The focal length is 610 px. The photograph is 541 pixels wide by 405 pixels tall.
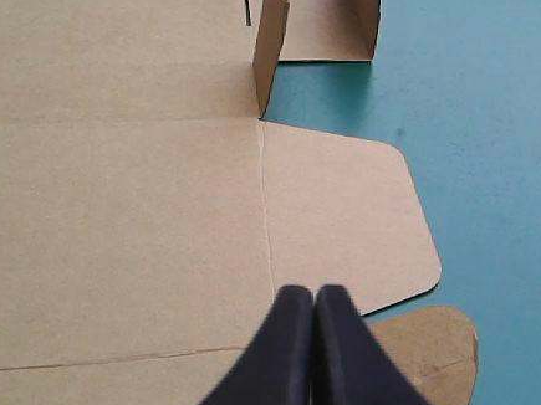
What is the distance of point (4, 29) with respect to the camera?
1.764 feet

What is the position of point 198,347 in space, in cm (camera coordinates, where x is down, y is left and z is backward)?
(7.1, 3.5, -31.2)

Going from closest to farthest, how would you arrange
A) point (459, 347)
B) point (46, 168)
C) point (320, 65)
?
point (459, 347) < point (46, 168) < point (320, 65)

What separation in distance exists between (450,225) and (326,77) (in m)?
0.183

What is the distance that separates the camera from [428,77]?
50.5 cm

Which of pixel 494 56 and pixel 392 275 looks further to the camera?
pixel 494 56

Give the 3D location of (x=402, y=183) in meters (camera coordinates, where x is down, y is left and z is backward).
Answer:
(-0.013, -0.088, -0.406)

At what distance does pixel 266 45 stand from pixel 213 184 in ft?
0.401

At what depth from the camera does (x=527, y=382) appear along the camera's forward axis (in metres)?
0.302

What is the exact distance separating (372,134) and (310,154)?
0.176ft

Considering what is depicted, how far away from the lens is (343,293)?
4.56 inches

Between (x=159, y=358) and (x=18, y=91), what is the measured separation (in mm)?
264

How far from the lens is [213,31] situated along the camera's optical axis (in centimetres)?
54.9

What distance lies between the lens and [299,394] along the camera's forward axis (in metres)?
0.083

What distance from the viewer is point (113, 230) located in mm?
368

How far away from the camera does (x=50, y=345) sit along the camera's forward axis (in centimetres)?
31.1

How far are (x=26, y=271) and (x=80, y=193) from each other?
64 millimetres

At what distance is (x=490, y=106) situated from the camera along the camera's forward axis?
0.478 m

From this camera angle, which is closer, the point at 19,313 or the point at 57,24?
the point at 19,313

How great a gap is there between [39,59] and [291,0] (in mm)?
243

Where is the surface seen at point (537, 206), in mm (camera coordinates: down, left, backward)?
(3, -174, -394)

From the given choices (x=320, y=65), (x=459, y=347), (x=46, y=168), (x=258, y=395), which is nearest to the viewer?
(x=258, y=395)
